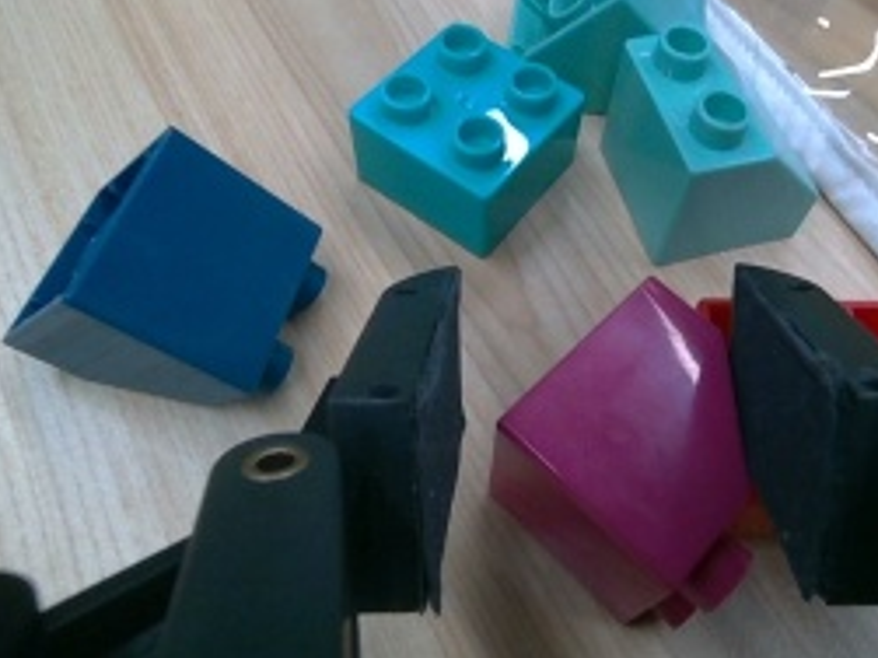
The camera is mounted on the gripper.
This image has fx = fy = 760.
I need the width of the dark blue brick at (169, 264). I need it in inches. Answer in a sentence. The true width of the dark blue brick at (169, 264) is 1.7 in.
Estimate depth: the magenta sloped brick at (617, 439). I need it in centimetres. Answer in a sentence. The range from the camera to the magenta sloped brick at (617, 439) is 8.7 cm.
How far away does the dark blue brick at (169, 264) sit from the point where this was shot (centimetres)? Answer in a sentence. The dark blue brick at (169, 264) has a depth from the camera of 10.9 cm.
